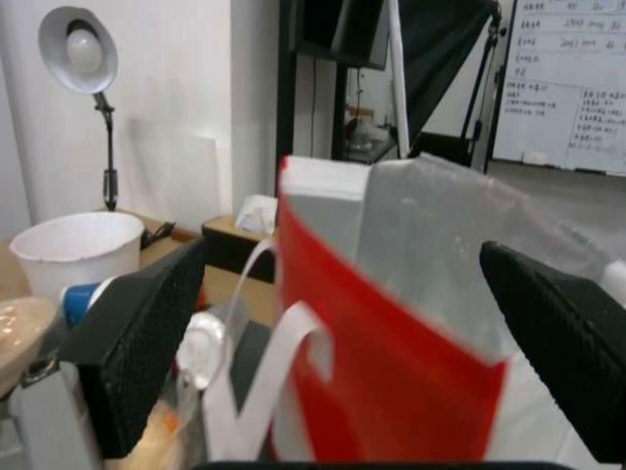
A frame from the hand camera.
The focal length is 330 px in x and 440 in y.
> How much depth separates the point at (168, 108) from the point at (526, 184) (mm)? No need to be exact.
1492 mm
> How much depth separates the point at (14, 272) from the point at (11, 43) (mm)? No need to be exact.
346 mm
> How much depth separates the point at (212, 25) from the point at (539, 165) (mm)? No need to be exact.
1323 mm
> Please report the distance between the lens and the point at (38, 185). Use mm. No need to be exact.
1212 mm
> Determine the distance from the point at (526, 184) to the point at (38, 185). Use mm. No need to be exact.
2834 mm
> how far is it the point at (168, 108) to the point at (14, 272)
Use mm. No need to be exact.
453 mm
